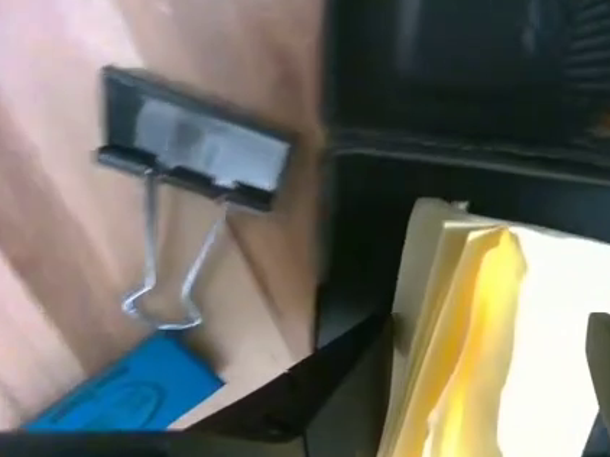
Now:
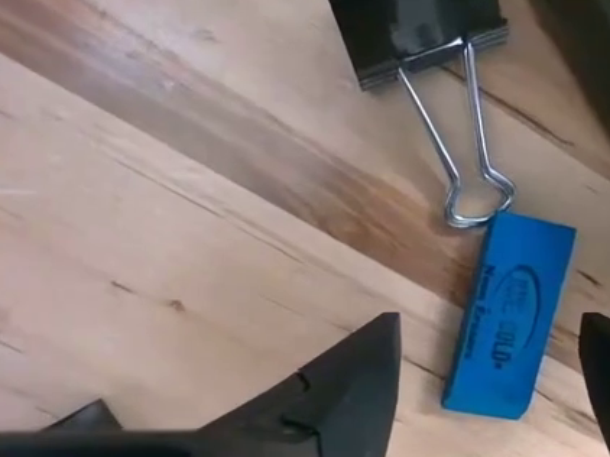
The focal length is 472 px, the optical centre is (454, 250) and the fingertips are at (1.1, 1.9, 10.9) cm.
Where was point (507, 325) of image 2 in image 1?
[110, 418]
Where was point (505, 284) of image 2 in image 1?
[129, 389]
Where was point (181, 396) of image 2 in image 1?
out of view
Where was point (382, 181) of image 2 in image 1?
[86, 235]
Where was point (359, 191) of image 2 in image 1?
[57, 227]
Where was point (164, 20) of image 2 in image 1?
out of view
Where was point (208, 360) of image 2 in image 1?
out of view
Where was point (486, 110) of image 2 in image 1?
[223, 246]
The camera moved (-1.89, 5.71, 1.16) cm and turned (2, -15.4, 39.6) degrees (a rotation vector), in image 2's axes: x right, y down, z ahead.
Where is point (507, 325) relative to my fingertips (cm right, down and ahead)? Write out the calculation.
Match in image 1: (110, 418)
Lens distortion: small
With the camera's turn undone = (110, 418) rotated by (-2, 15.4, -39.6) degrees = (429, 544)
Disparity in y = 544 − 325 = 219 px
Pixels from centre = 544 − 250 = 294 px
Depth = (focal length × move down − pixels from centre × move ahead) ÷ disparity = (472 × 5.71 − 294 × 1.16) ÷ 219 = (2695.12 − 341.04) ÷ 219 = 2354.08 ÷ 219 = 10.7 cm
Right of the camera = (x − centre x) × depth ÷ focal length = (507 − 454) × 10.7 ÷ 472 = 1.2 cm
Down from the camera = (y − centre y) × depth ÷ focal length = (325 − 250) × 10.7 ÷ 472 = 1.7 cm
Offset = (right, down, depth) − fingertips = (1.2, 1.7, 10.7) − (1.1, 1.9, 10.9) = (0.1, -0.2, -0.2) cm
Between the fingers? yes
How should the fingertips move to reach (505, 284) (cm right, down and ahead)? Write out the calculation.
Match in image 1: (129, 389)
Lens distortion: small
With the camera's turn undone = (129, 389) rotated by (-2, 15.4, -39.6) degrees = (425, 513)
Disparity in y = 513 − 284 = 229 px
Pixels from centre = 513 − 250 = 263 px
Depth = (focal length × move down − pixels from centre × move ahead) ÷ disparity = (472 × 5.71 − 263 × 1.16) ÷ 229 = (2695.12 − 305.08) ÷ 229 = 2390.04 ÷ 229 = 10.4 cm
Right of the camera = (x − centre x) × depth ÷ focal length = (505 − 454) × 10.4 ÷ 472 = 1.1 cm
Down from the camera = (y − centre y) × depth ÷ focal length = (284 − 250) × 10.4 ÷ 472 = 0.7 cm
Offset = (right, down, depth) − fingertips = (1.1, 0.7, 10.4) − (1.1, 1.9, 10.9) = (0.0, -1.2, -0.5) cm
Between the fingers? maybe
